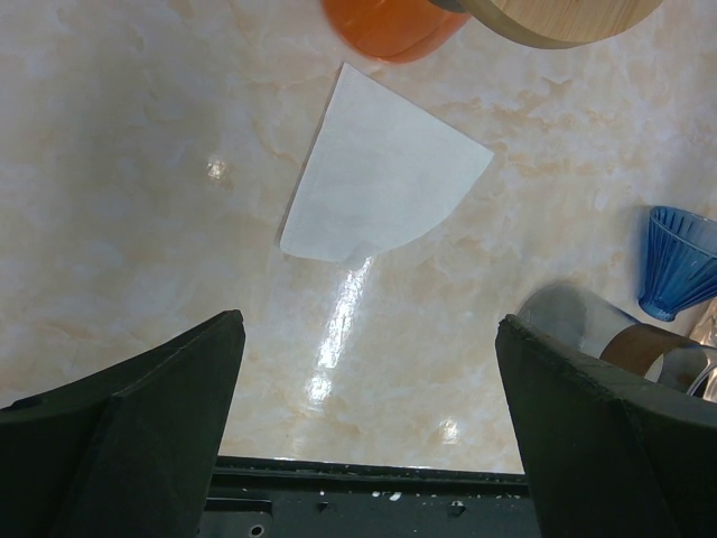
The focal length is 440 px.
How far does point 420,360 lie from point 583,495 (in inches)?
9.19

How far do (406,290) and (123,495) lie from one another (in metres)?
0.236

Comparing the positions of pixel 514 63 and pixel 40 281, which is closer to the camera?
pixel 40 281

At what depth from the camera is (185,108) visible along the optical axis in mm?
227

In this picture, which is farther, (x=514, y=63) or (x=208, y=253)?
(x=514, y=63)

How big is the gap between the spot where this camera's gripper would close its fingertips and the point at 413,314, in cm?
16.4

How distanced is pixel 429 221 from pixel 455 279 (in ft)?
0.161

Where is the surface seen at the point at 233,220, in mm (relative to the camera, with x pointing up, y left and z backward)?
(28, 74, -249)

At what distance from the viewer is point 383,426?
32.2 centimetres

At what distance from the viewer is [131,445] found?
3.21 inches

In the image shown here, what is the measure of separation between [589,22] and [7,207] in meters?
0.259

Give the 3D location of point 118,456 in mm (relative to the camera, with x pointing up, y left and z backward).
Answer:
(-33, 44, -77)

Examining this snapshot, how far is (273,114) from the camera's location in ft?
0.801

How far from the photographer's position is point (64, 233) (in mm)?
220

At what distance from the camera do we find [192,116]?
22.9 centimetres

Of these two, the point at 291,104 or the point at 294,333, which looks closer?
the point at 291,104

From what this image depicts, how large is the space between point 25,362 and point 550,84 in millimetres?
367

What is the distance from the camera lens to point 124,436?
79 mm

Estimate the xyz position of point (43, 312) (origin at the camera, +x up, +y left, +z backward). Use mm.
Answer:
(-22, 166, -224)

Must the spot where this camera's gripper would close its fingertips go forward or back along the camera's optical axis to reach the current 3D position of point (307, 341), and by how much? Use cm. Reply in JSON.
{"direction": "forward", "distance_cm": 13.4}

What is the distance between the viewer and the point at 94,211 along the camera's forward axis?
0.729 ft

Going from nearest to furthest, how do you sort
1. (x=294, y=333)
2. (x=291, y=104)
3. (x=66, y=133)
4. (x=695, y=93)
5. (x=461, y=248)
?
(x=66, y=133), (x=291, y=104), (x=294, y=333), (x=461, y=248), (x=695, y=93)

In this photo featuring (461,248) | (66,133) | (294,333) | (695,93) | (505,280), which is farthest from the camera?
(695,93)

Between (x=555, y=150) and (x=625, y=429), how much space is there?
0.292 m

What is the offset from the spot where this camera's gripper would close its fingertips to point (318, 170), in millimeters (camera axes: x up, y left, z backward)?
(78, 28, -111)

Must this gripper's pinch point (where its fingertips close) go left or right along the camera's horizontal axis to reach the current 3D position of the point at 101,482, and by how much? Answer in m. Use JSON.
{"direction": "left", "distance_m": 0.045}

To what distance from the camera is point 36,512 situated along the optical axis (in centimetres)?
6.3
